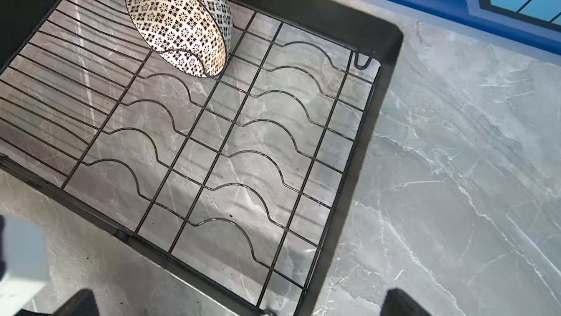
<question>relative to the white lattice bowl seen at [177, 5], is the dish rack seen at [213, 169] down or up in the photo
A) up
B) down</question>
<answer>B</answer>
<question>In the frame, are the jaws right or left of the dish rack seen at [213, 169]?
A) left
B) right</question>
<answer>B</answer>
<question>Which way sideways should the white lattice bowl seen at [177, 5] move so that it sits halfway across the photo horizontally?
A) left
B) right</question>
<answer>B</answer>
